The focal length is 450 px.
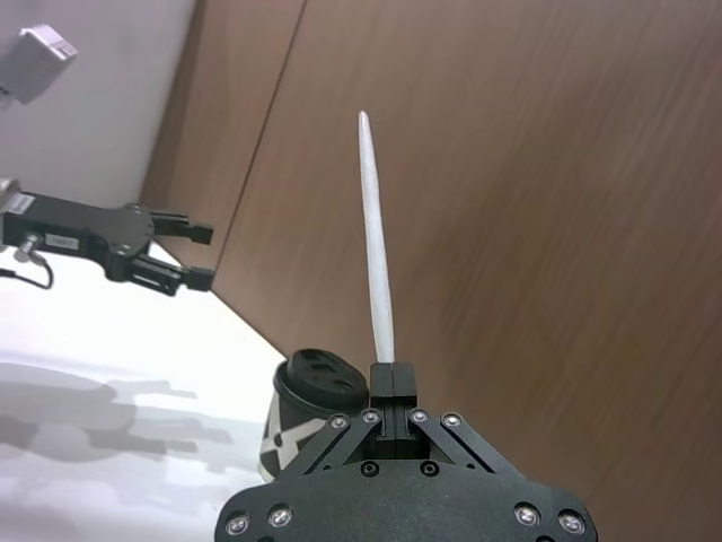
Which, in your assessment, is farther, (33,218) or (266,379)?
(266,379)

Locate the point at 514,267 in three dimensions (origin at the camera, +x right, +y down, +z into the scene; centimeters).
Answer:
(15.0, -0.4, 43.8)

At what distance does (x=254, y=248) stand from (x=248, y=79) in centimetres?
29.3

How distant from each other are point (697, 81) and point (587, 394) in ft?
0.895

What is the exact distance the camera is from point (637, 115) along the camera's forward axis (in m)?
0.377

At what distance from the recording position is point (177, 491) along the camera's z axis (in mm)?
345

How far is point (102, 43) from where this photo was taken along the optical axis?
81.7cm

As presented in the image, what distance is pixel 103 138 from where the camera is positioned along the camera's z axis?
2.920 feet

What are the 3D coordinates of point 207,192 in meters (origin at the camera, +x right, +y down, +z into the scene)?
(-0.287, -0.145, 0.814)

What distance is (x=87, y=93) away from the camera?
83.9 centimetres

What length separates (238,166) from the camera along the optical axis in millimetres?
755

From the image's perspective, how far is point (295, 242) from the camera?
2.138 feet

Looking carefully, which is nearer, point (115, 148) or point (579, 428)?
point (579, 428)

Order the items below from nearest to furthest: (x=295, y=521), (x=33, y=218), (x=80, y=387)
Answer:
(x=295, y=521), (x=33, y=218), (x=80, y=387)

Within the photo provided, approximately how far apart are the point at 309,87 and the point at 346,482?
0.641 m

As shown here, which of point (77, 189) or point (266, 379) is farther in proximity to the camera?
point (77, 189)

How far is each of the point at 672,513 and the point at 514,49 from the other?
0.441m

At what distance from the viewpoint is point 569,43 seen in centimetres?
41.9

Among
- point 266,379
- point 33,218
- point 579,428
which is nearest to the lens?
point 33,218

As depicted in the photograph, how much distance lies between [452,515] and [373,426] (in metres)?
0.043

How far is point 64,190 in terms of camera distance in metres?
0.891

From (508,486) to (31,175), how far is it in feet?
3.380

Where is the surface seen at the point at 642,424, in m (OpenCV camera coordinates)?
(0.230, 0.126, 0.361)
